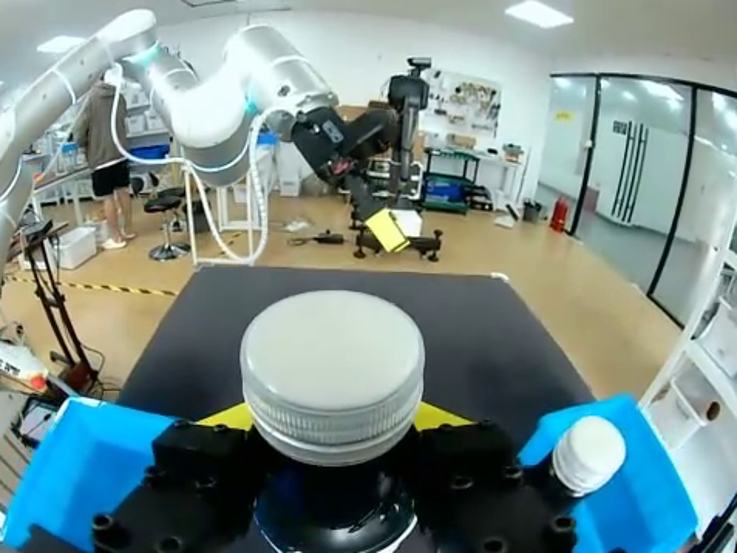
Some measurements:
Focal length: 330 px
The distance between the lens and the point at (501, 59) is 361.8 cm.
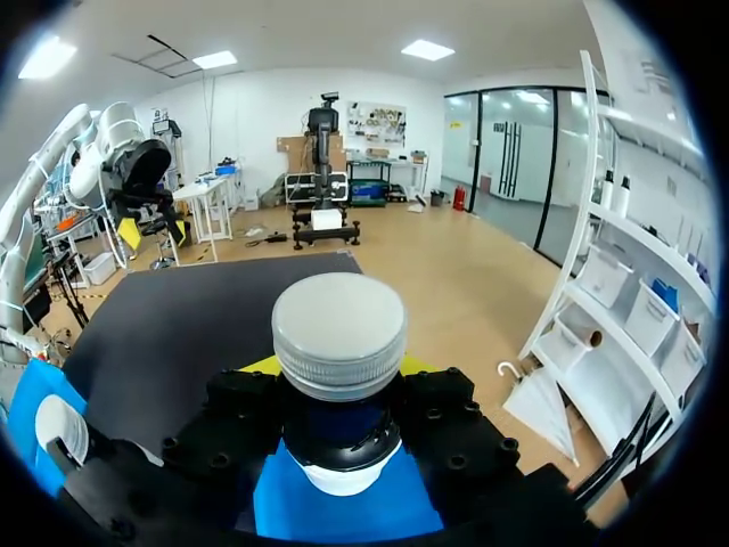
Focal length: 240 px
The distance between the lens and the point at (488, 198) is 344.6 cm.
